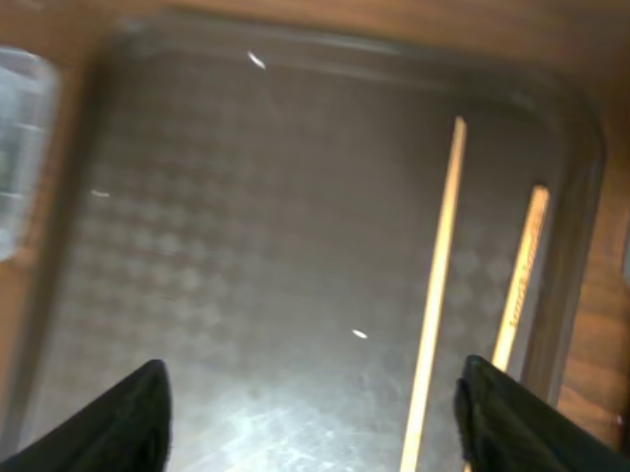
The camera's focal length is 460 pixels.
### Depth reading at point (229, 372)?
Approximately 261 millimetres

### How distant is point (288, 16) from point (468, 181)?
Approximately 143 millimetres

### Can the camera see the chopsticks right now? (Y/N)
Y

